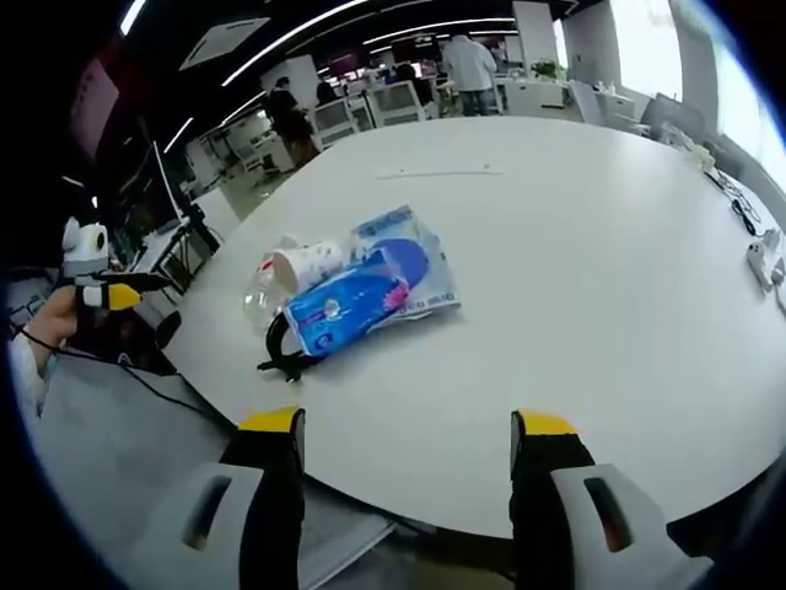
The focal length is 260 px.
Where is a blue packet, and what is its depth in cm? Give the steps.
Location: (328, 316)
Edges: (296, 334), (399, 276)
Size in the image = sqrt((399 - 296)**2 + (334 - 276)**2) = 118 px
Actual size ~ 13.1 cm
Distance = focal length * actual size / size in the image = 260 * 13.1 / 118 = 28.9 cm
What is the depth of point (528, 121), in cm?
70.1
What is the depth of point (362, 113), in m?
2.887
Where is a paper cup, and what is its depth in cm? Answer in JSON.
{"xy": [303, 267], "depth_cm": 30.3}
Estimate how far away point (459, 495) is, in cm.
16.5
